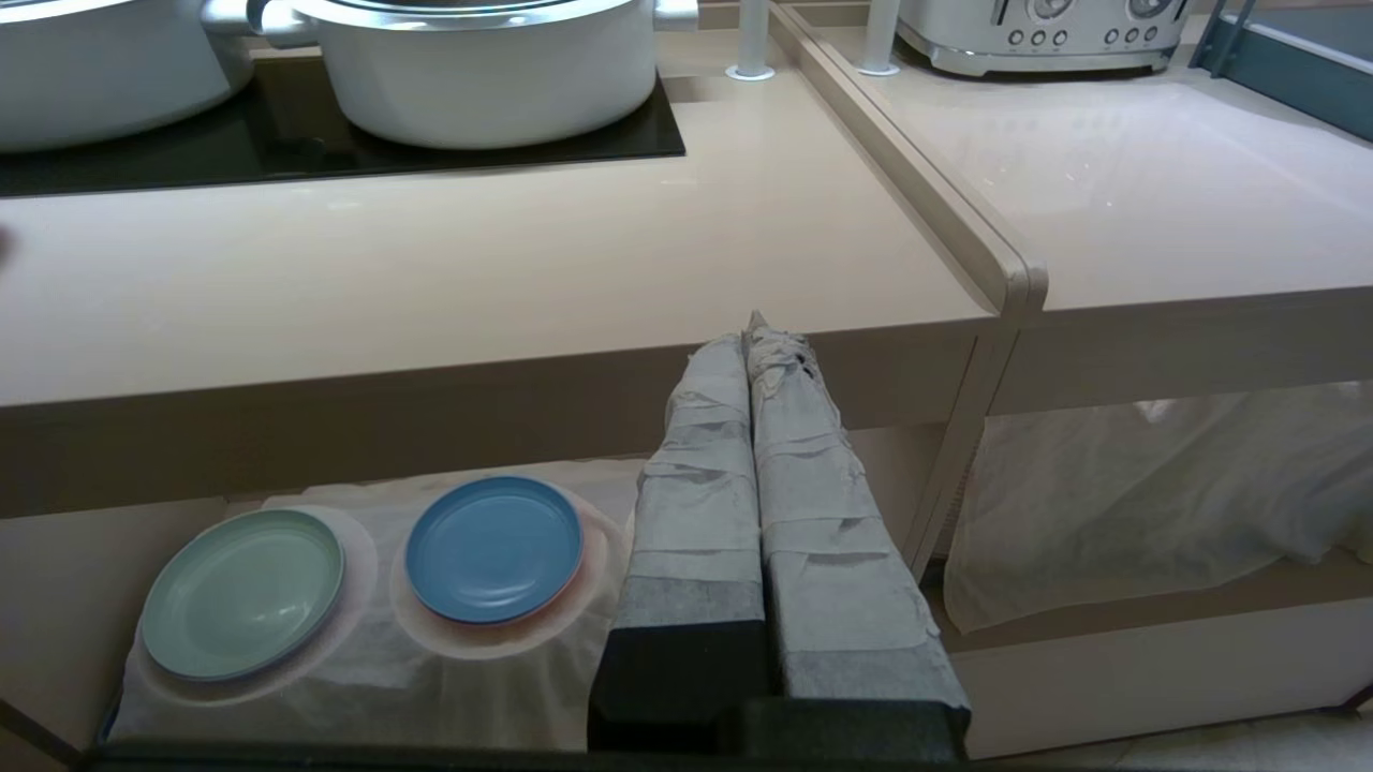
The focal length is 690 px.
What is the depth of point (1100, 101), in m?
0.715
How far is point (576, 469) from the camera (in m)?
0.877
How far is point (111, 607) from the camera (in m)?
0.703
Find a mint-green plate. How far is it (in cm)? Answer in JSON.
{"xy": [245, 588], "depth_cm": 74.2}
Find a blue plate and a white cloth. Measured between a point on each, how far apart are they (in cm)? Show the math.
Blue plate: at (493, 548), depth ≈ 77.6 cm
White cloth: at (1137, 500), depth ≈ 77.4 cm
Offset across the image ≈ 73.3 cm
Depth offset = 77.6 - 77.4 = 0.2 cm
Straight-line distance = √(offset across the image² + depth offset²) = √(73.3² + 0.2²) = 73.3 cm
